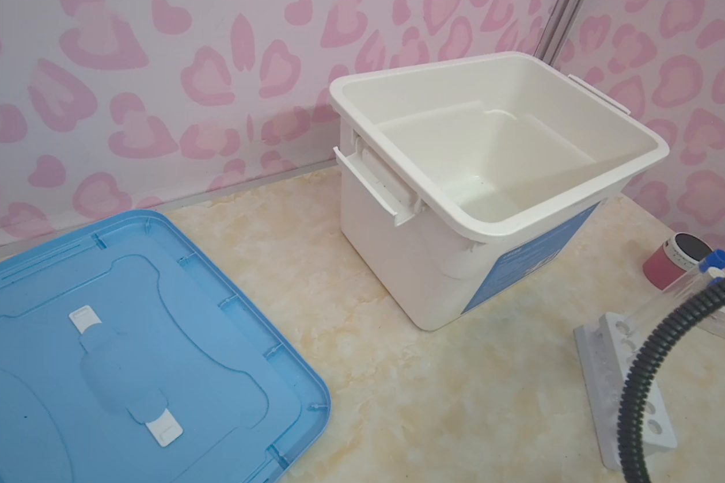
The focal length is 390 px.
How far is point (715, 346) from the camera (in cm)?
50.4
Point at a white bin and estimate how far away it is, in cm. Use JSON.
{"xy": [485, 151], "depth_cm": 59.6}
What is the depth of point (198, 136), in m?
0.484
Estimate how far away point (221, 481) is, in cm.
31.0
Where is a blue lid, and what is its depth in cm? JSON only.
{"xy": [109, 393], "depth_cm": 33.5}
